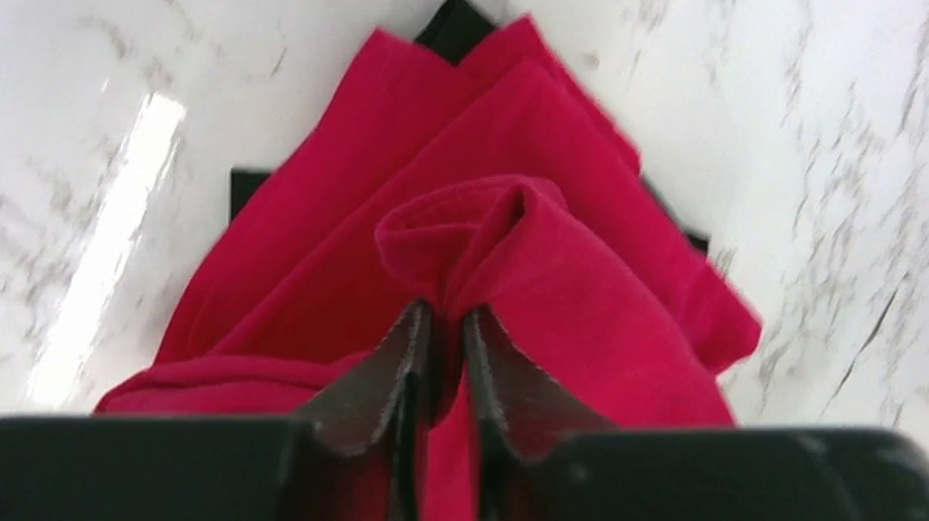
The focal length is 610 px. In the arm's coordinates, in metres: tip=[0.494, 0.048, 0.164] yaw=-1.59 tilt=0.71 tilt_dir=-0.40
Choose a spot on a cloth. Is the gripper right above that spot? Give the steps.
Cloth: at (343, 217)
Where the gripper would land: (367, 218)
Offset right in the image ≈ -0.009 m
Offset up in the image ≈ -0.001 m
Image right, in the arm's axes = (cos(yaw), sin(yaw)) = (cos(-1.59), sin(-1.59)) = (-0.019, -1.000)
Image up, in the arm's axes = (-sin(yaw), cos(yaw)) = (1.000, -0.019)
Move = offset right × image right + offset up × image up = -0.009 × (-0.019, -1.000) + (-0.001) × (1.000, -0.019) = (-0.001, 0.009) m
New position = tip + move = (0.494, 0.048) + (-0.001, 0.009) = (0.493, 0.057) m
Length of the move = √((-0.001)² + 0.009²) = 0.009 m
Lined up (within 0.02 m)? 0.009 < 0.02, so yes
